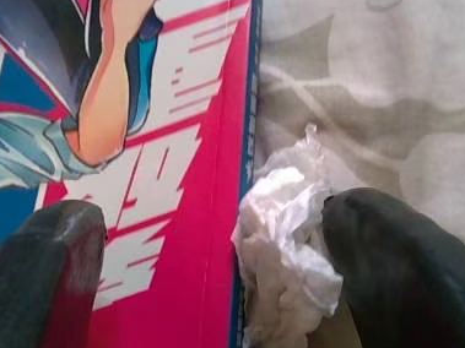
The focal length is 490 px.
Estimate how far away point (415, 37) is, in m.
0.115
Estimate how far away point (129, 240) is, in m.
0.111
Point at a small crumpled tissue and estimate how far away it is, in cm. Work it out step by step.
Position in the image: (288, 249)
Edge pixels: (234, 241), (328, 254)
Size in the image = √((328 - 234)² + (254 - 241)²) = 95 px
Real size ≈ 2.0 cm
Distance = focal length × real size / size in the image = 490 × 2.0 / 95 = 10.3 cm
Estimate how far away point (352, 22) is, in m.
0.122
